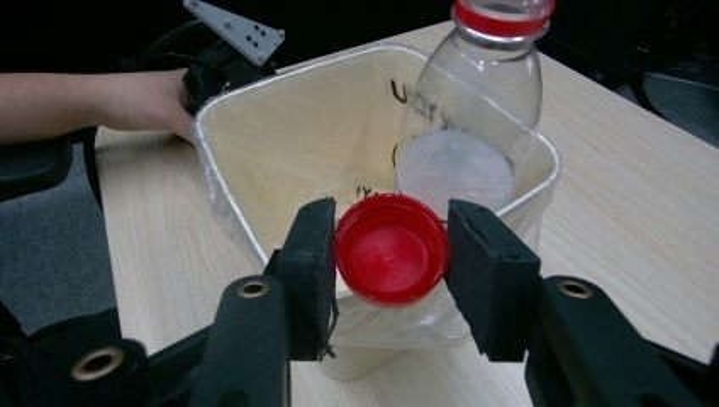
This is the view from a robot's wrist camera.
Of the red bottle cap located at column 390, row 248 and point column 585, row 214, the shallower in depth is the red bottle cap located at column 390, row 248.
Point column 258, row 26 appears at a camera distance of 0.324 m.
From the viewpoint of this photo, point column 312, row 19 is 0.669 m away.
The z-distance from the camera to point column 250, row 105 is 0.237 m.
